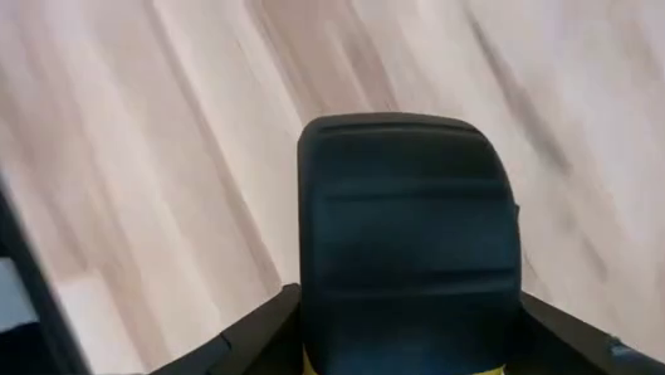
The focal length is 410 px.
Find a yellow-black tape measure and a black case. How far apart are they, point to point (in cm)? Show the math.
Yellow-black tape measure: pixel (406, 251), depth ≈ 8.3 cm
Black case: pixel (318, 316), depth ≈ 8.2 cm
Offset in the image plane ≈ 2.2 cm
Depth offset = 8.3 - 8.2 = 0.1 cm
Total distance = √(offset in the image plane² + depth offset²) = √(2.2² + 0.1²) = 2.2 cm
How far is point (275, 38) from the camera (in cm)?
22.1
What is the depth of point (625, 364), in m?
0.06
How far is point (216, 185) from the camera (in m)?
0.23
